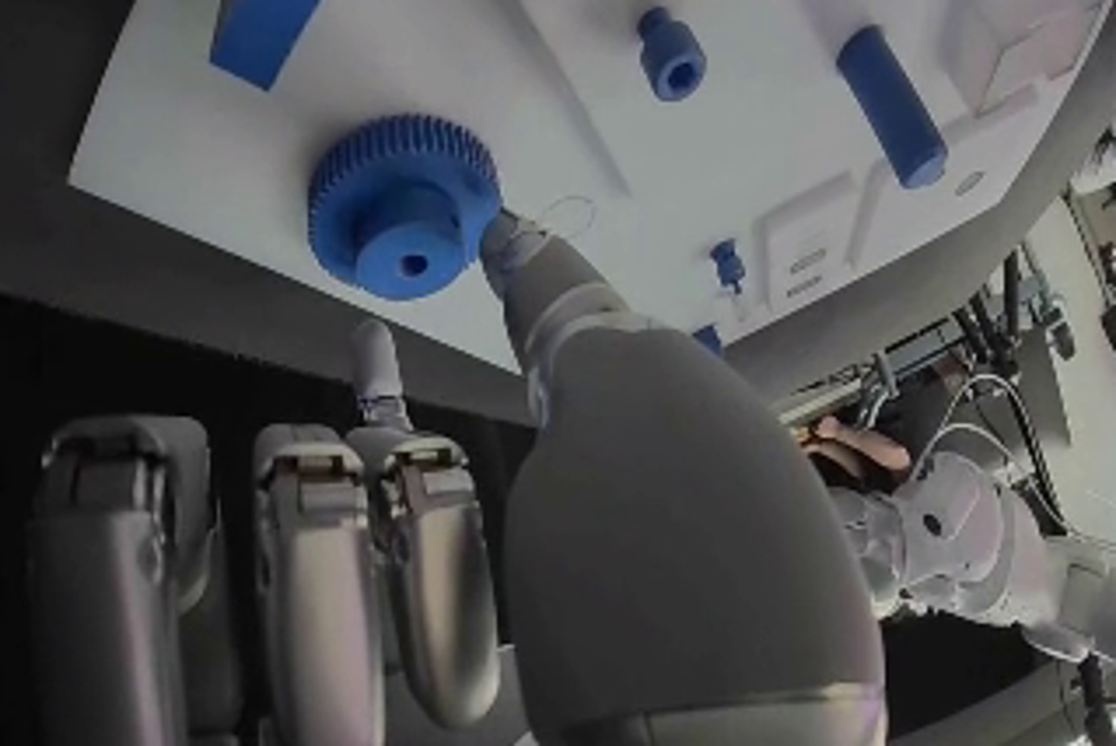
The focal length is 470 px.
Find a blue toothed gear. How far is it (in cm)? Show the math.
Location: (404, 204)
Edge pixels: (404, 117), (404, 299)
Size in the image = 299 − 117 = 182 px
Real size ≈ 4.8 cm
Distance = focal length × real size ÷ size in the image = 470 × 4.8 ÷ 182 = 12.4 cm
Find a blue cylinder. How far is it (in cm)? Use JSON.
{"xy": [904, 127], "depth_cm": 9.1}
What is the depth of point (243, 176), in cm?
11.7
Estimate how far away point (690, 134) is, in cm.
13.1
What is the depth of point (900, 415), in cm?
132.6
